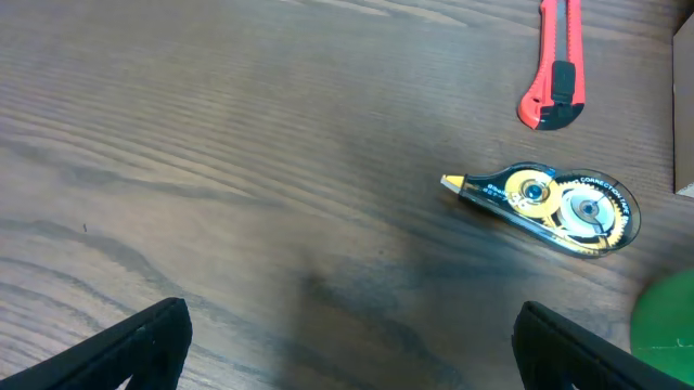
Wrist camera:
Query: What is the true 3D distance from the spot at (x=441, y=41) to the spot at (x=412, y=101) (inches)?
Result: roughly 3.1 in
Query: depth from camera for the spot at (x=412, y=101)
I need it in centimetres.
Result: roughly 27.2 cm
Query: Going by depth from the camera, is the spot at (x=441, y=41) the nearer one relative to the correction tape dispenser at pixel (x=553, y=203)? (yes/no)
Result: no
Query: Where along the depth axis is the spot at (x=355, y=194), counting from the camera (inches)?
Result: roughly 9.1 in
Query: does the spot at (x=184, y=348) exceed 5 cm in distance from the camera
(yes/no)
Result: yes
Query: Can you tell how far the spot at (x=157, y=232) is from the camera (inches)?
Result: roughly 8.9 in
